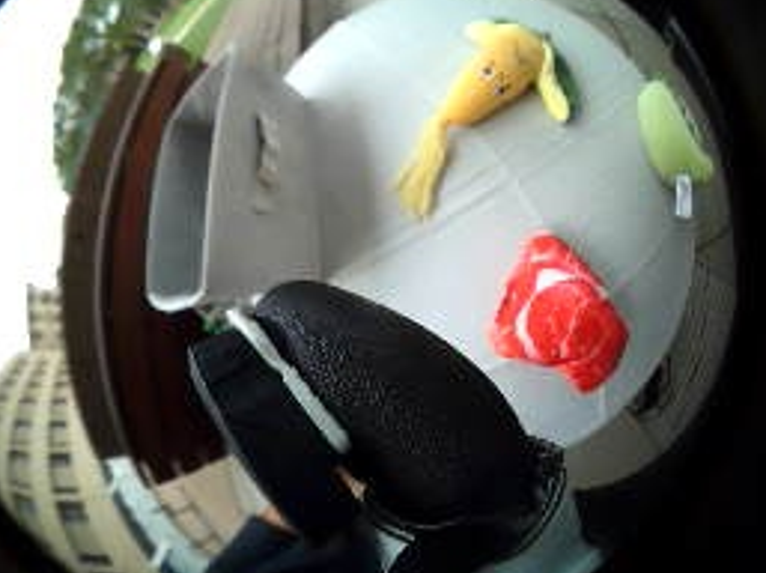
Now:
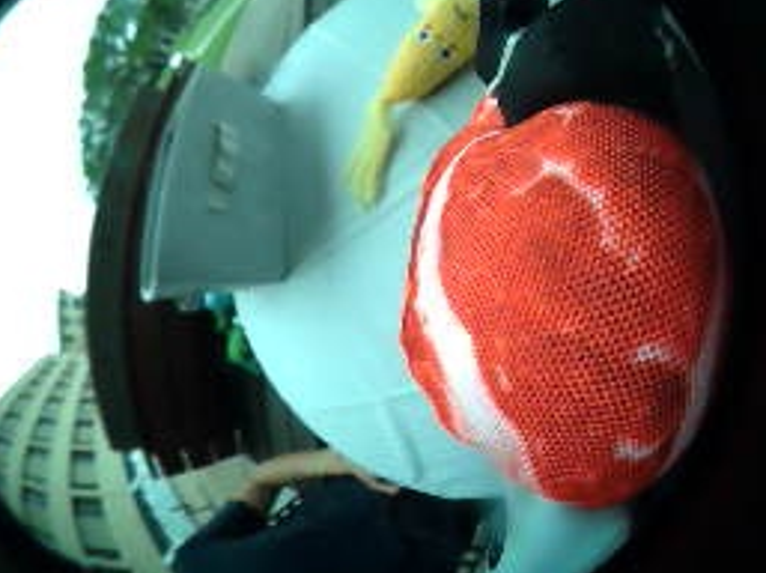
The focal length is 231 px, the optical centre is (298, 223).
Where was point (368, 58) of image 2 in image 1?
[412, 72]
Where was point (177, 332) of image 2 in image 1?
[162, 332]
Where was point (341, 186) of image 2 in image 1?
[390, 194]
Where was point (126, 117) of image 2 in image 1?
[105, 103]
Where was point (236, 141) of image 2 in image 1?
[278, 139]
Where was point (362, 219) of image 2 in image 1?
[412, 228]
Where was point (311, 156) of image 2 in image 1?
[353, 161]
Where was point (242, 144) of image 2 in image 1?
[281, 142]
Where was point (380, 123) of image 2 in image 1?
[437, 143]
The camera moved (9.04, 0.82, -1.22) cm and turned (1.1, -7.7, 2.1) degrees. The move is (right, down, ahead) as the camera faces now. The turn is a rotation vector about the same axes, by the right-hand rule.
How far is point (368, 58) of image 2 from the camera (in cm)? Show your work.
In image 1: (412, 72)
Lens distortion: too large to triangulate
Depth by eye ≈ 25.0 cm
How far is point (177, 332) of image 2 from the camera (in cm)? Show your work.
In image 1: (162, 332)
Lens distortion: too large to triangulate
Depth by eye ≈ 88.2 cm
